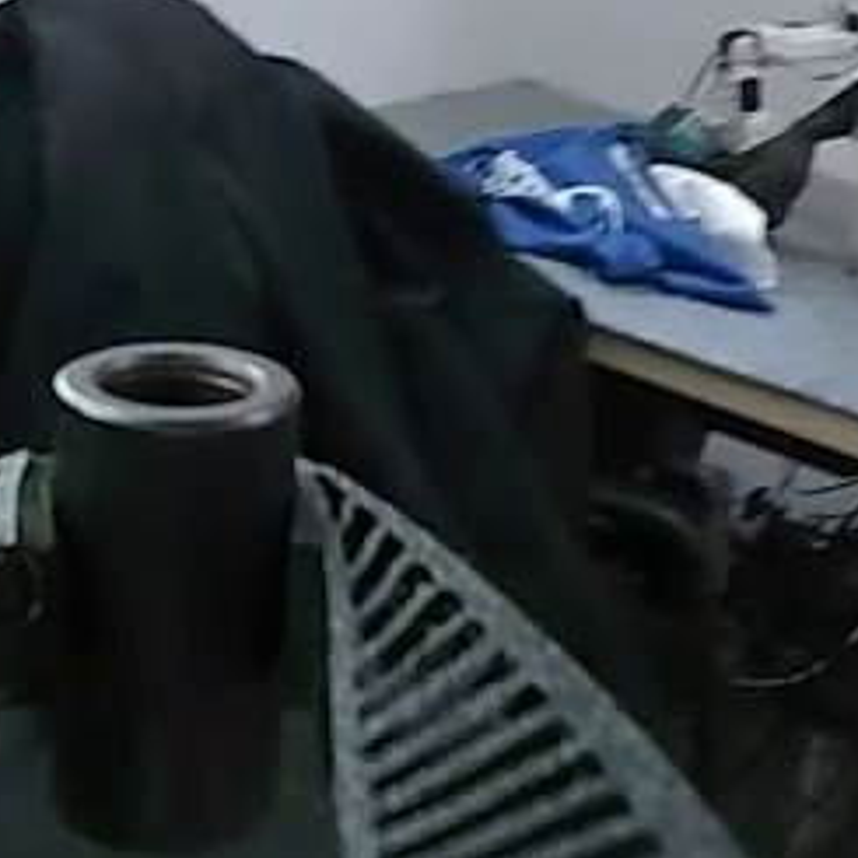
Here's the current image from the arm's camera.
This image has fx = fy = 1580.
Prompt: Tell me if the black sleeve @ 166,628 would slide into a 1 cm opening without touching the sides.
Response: no

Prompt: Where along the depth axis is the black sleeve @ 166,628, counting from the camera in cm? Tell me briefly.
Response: Depth: 12.8 cm.

